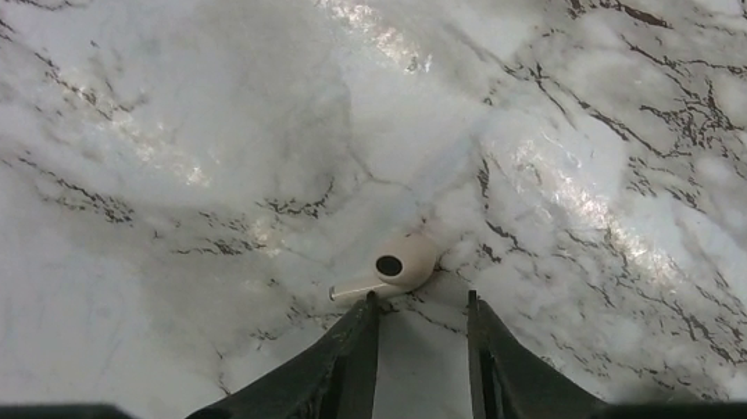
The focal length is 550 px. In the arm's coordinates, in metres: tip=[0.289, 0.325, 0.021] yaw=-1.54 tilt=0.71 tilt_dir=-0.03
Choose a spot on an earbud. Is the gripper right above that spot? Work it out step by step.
Earbud: pixel (404, 262)
Where the gripper would land: (421, 307)
Error right in the picture: about -0.005 m
Error up in the picture: about 0.015 m
Picture right, in the arm's axes = (cos(yaw), sin(yaw)) = (cos(-1.54), sin(-1.54)) = (0.031, -1.000)
Picture up, in the arm's axes = (-sin(yaw), cos(yaw)) = (1.000, 0.031)
Move = error right * picture right + error up * picture up = -0.005 * (0.031, -1.000) + 0.015 * (1.000, 0.031) = (0.015, 0.005) m
New position = tip + move = (0.289, 0.325) + (0.015, 0.005) = (0.304, 0.330) m
Length of the move = sqrt(0.015^2 + 0.005^2) = 0.016 m
Lined up (within 0.02 m)? 0.016 < 0.02, so yes
